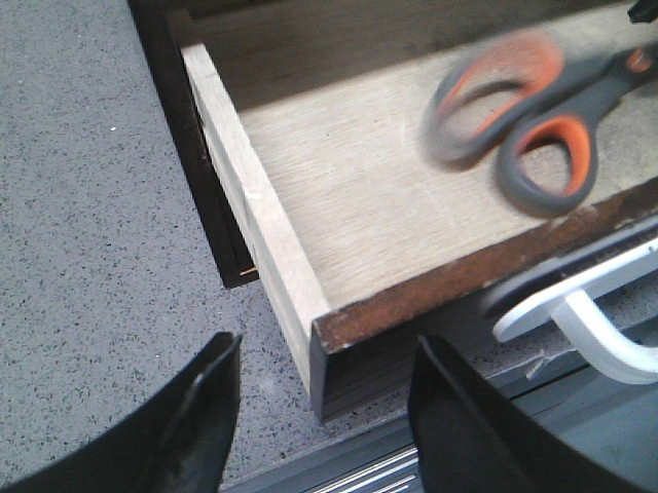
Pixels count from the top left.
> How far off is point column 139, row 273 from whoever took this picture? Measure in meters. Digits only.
0.340
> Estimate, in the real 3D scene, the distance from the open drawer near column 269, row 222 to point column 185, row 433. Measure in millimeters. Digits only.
86
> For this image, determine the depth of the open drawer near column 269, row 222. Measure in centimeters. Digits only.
15.4
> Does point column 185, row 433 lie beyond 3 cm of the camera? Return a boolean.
True
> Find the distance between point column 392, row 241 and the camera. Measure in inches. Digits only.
8.5
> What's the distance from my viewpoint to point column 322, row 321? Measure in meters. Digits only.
0.118
